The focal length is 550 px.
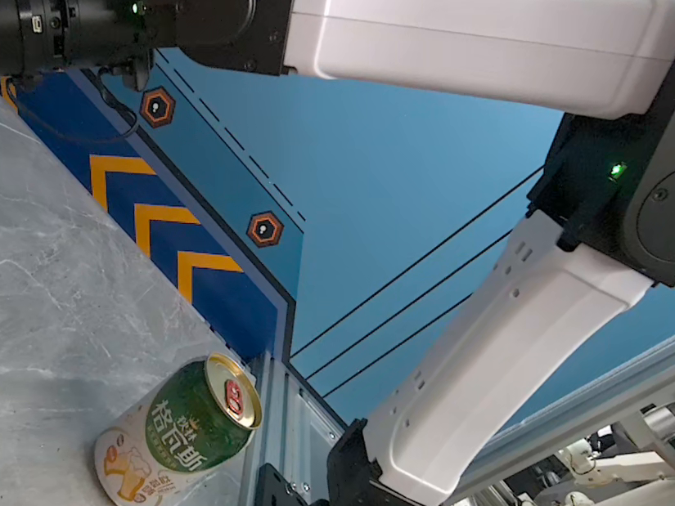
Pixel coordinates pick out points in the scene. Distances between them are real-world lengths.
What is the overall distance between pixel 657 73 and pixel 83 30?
0.919ft

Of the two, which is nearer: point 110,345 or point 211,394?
point 211,394

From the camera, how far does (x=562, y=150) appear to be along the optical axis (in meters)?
0.395

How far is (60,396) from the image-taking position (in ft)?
1.197

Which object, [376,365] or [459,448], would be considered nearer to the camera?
[459,448]

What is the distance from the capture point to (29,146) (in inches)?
21.21

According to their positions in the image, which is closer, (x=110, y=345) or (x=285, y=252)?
(x=110, y=345)

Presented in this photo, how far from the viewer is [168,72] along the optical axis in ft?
2.102

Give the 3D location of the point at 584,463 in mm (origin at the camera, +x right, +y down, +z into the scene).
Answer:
(457, 394, 1269)

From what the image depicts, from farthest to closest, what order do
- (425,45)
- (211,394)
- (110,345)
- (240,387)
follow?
(110,345)
(240,387)
(211,394)
(425,45)

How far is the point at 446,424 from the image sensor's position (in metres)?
0.401

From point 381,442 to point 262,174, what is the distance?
1.204 ft

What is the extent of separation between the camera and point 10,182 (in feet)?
1.542

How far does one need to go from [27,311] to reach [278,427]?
13.67 inches

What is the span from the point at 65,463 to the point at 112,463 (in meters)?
0.033

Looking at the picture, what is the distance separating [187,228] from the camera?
2.292 ft

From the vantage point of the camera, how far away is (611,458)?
1.301 metres

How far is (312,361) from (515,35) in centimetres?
52.5

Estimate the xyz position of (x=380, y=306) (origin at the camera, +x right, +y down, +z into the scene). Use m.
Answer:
(0.045, 0.065, 0.749)

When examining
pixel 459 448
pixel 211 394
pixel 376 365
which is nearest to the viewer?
pixel 211 394

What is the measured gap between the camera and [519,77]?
32.1 centimetres

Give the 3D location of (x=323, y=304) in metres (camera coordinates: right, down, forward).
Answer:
(-0.025, 0.064, 0.742)

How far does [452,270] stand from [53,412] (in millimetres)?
514
